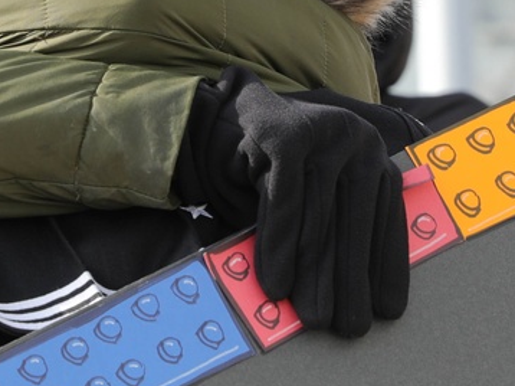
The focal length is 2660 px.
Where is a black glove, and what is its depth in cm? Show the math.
Position in the image: (302, 198)
Edge pixels: (204, 82), (397, 316)
Span in the image = sqrt((397 - 204)**2 + (316 - 82)**2) = 303 px
Actual span ~ 18.0 cm
Distance from the camera = focal length * actual span / span in the image = 2660 * 18.0 / 303 = 158.0 cm
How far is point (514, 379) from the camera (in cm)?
161.3
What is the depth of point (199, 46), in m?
1.65
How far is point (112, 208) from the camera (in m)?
1.65
